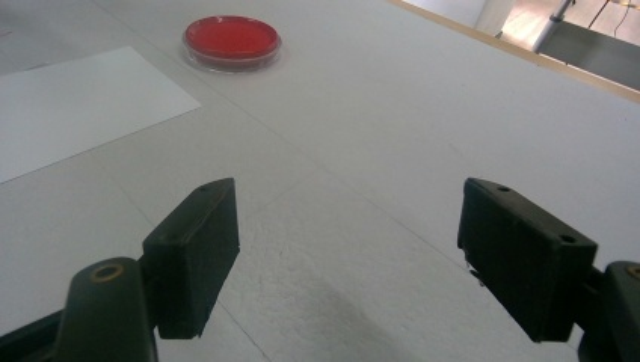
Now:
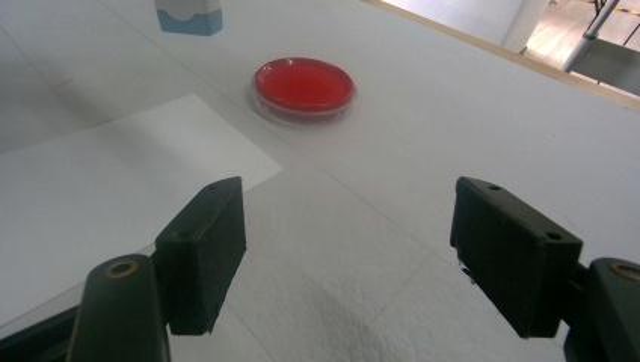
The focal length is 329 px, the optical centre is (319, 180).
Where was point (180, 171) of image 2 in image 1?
[105, 106]
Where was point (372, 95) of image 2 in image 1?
[300, 50]
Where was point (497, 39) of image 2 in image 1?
[470, 22]
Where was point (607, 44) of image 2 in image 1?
[572, 26]
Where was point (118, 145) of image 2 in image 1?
[48, 85]
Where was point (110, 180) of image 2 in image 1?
[37, 111]
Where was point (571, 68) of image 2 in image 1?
[539, 50]
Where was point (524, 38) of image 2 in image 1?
[499, 22]
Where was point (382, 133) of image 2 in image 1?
[302, 80]
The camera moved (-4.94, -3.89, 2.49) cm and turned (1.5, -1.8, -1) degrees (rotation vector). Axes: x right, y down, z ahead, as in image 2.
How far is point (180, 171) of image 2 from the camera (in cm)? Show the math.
Same point in image 1: (105, 106)
Lens distortion: small
Without the rotation = (105, 106) rotated by (-1.5, 1.8, 1) degrees = (122, 113)
Shift in x = 122 - 180 = -58 px
Pixels from centre = 122 - 319 = -197 px
Depth = (focal length × move right - pixels from centre × move ahead) / shift = (329 × (-4.94) - (-197) × 2.49) / (-58) = (-1625.26 - (-490.53)) / (-58) = -1134.73 / (-58) = 19.6 cm
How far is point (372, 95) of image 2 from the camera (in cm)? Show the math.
Same point in image 1: (300, 50)
Lens distortion: small
Without the rotation = (300, 50) rotated by (-1.5, 1.8, 1) degrees = (313, 60)
Shift in x = 313 - 372 = -59 px
Pixels from centre = 313 - 319 = -6 px
Depth = (focal length × move right - pixels from centre × move ahead) / shift = (329 × (-4.94) - (-6) × 2.49) / (-59) = (-1625.26 - (-14.94)) / (-59) = -1610.32 / (-59) = 27.3 cm
